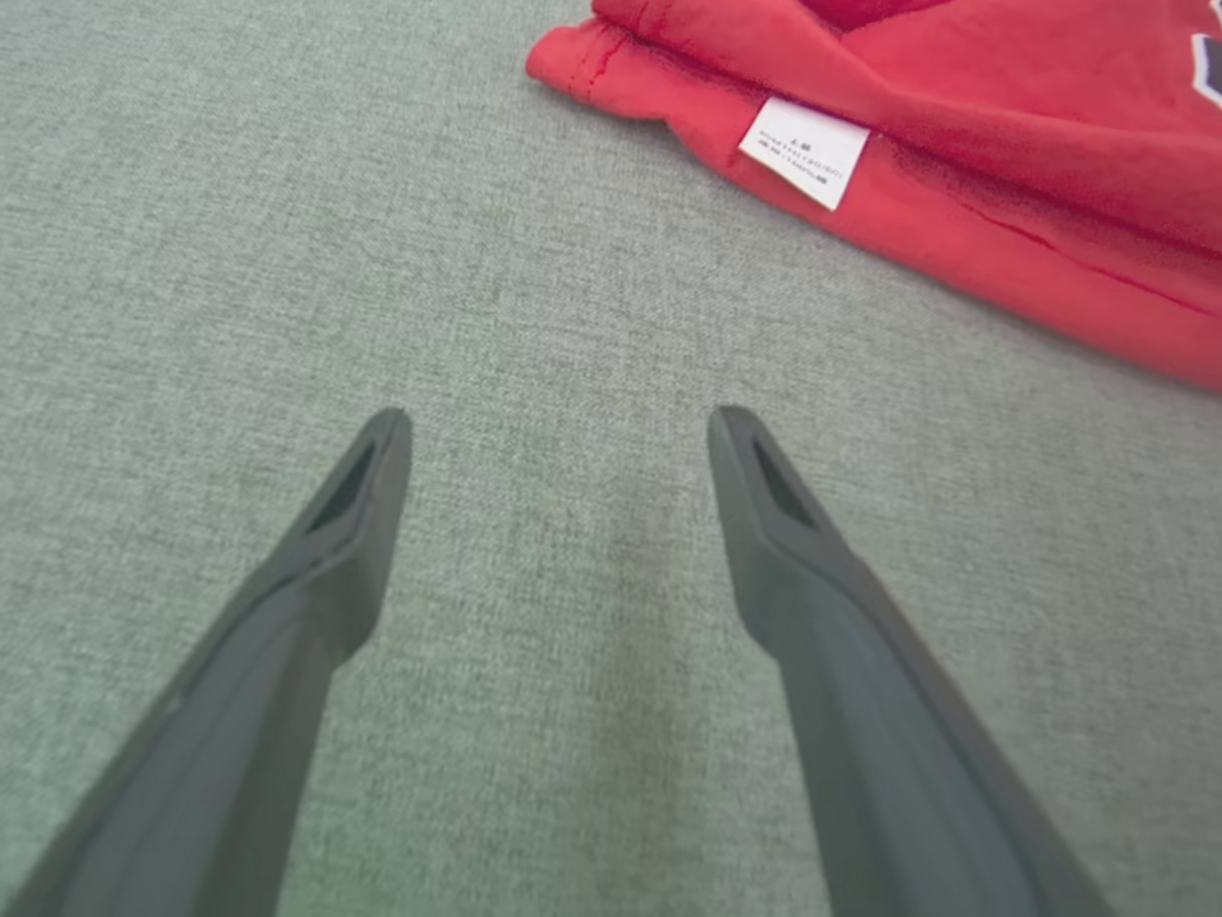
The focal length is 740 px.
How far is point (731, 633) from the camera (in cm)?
12.8
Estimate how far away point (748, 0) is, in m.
0.17
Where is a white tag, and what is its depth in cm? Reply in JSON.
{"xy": [803, 140], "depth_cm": 17.4}
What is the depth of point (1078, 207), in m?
0.17
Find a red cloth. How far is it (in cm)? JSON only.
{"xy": [1189, 201], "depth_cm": 16.4}
